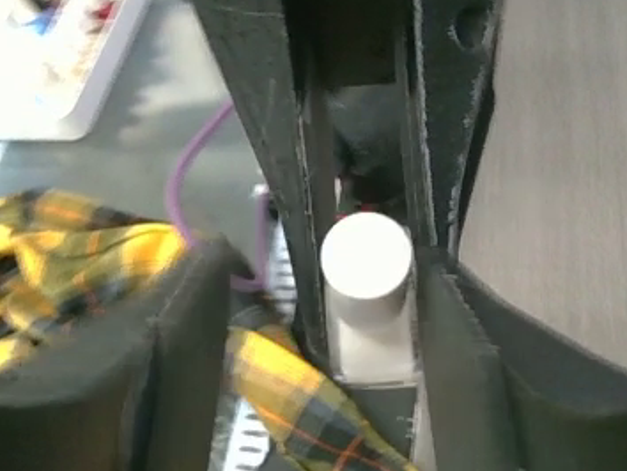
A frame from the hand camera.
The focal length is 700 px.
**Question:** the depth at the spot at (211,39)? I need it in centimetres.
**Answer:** 14.0 cm

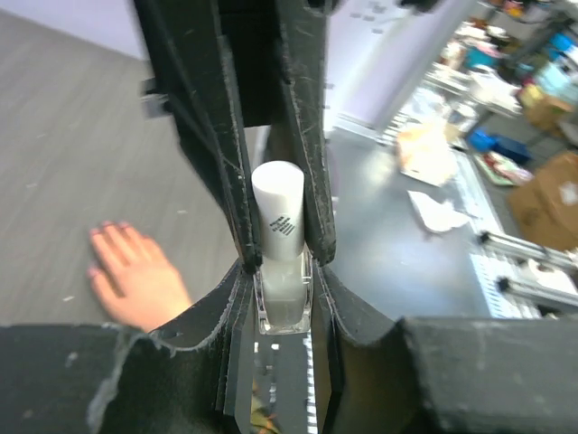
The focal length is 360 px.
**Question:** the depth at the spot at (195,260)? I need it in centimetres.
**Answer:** 48.2 cm

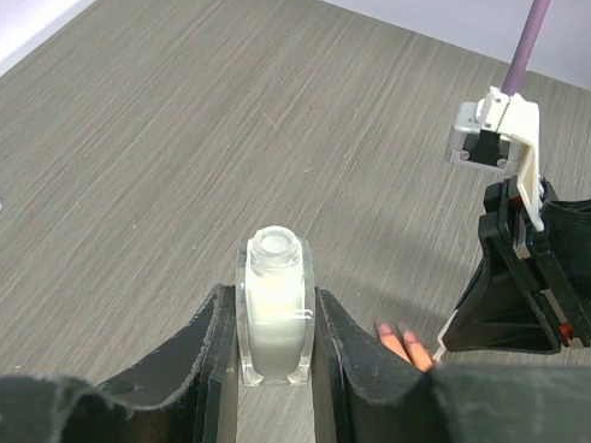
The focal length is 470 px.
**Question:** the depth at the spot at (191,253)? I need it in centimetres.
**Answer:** 43.2 cm

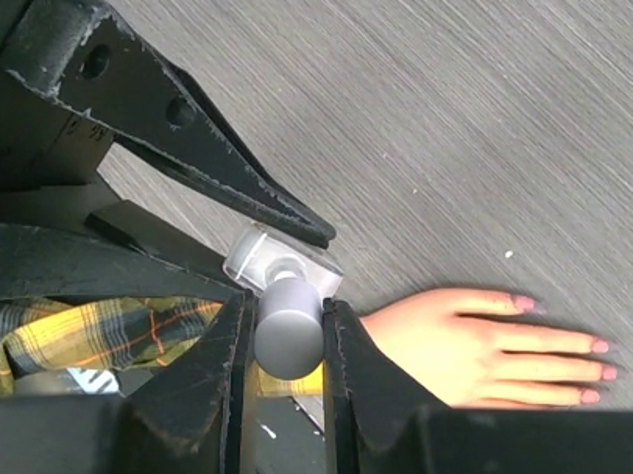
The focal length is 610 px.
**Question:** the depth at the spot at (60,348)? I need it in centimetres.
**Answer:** 43.1 cm

